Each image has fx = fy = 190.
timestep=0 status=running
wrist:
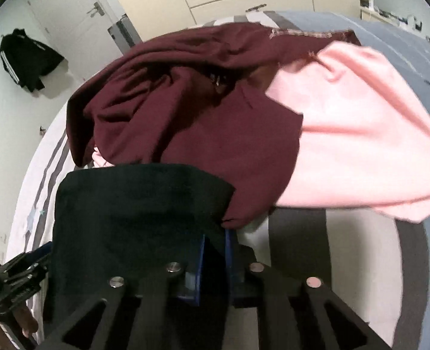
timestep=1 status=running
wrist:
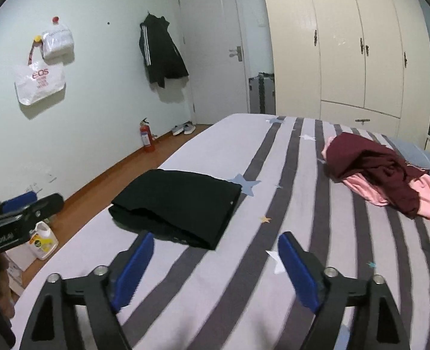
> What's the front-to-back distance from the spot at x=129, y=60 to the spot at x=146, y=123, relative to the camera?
approx. 0.406 m
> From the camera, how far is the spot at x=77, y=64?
approx. 1.058 m
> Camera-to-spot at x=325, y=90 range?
approx. 1.199 m
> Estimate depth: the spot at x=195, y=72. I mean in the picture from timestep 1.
approx. 2.223 m
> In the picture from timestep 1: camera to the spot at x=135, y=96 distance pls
approx. 1.747 m
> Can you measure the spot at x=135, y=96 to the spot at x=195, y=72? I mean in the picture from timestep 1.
approx. 0.922 m
